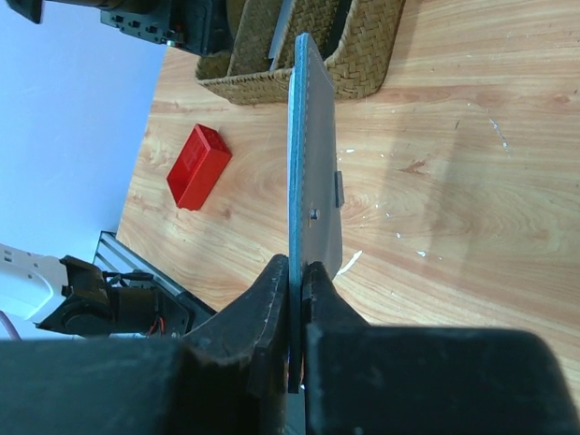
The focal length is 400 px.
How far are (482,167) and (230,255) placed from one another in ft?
1.010

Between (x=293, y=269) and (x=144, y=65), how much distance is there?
0.793m

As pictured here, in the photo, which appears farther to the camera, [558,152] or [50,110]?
[50,110]

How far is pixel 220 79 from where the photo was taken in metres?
0.454

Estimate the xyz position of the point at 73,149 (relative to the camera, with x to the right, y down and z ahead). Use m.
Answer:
(-0.393, -0.125, 0.752)

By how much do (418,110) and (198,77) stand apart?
0.289m

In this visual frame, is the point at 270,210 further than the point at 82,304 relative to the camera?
No

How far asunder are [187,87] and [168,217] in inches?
8.49

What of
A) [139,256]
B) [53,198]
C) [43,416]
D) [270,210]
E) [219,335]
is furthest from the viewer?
[53,198]

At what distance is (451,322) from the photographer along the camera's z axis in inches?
10.96

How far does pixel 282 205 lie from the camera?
0.436 meters

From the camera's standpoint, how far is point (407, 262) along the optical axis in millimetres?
312

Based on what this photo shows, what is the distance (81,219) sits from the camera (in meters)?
0.787

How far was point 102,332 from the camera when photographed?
1.655ft

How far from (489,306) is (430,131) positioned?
14.3 cm

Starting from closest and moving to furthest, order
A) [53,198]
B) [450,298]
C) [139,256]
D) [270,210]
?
[450,298], [270,210], [139,256], [53,198]

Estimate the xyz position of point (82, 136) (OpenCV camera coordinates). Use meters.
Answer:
(-0.378, -0.149, 0.756)

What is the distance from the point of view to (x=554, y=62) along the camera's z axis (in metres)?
0.257

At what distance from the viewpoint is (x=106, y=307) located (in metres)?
0.501

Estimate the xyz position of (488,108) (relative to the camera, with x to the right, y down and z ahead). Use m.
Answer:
(0.146, -0.080, 0.285)

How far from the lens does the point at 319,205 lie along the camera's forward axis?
0.139 meters

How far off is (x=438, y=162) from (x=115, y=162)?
26.53 inches
